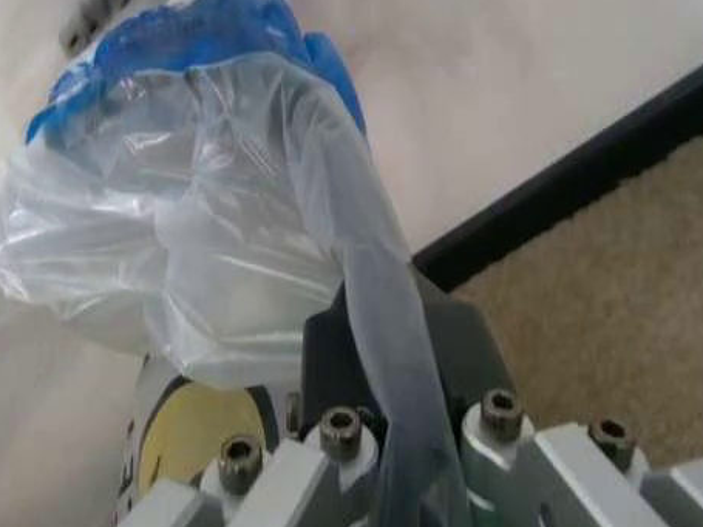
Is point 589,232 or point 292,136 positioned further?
point 589,232

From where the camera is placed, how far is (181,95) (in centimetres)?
15.2

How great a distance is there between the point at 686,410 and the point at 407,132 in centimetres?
24.8

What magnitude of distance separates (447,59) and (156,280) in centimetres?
27.3

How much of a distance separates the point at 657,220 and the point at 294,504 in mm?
426

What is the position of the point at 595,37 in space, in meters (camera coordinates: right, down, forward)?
(0.173, -0.120, 0.370)

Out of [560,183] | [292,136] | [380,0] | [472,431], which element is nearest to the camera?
[472,431]

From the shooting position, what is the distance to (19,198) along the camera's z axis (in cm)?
17.0

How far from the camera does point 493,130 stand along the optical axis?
407 mm

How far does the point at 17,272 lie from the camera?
170 mm

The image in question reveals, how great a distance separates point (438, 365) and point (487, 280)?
1.264 feet

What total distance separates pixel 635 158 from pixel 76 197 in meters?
0.418

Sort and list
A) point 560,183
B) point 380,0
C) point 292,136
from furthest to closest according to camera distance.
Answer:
1. point 560,183
2. point 380,0
3. point 292,136

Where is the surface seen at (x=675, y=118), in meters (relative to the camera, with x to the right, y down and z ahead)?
(0.252, -0.084, 0.405)

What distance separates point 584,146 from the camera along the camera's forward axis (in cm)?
41.9

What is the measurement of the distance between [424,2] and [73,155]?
0.251 m

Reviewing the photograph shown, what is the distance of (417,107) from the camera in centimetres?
39.1

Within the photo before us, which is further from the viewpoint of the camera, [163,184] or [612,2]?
[612,2]

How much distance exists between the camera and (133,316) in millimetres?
165

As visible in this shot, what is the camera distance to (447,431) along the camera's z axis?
0.327 feet

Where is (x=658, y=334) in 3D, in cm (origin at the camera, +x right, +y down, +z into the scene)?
(22.7, 4.0, 37.9)

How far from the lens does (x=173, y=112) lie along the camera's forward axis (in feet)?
0.503

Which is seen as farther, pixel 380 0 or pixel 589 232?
pixel 589 232
